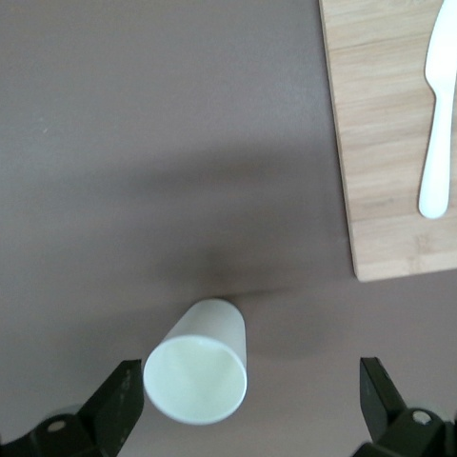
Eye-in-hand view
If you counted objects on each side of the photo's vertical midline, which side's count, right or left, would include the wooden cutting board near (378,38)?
Right
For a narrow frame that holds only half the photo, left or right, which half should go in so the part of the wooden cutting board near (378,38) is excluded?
Left
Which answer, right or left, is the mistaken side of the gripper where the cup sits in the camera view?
Right
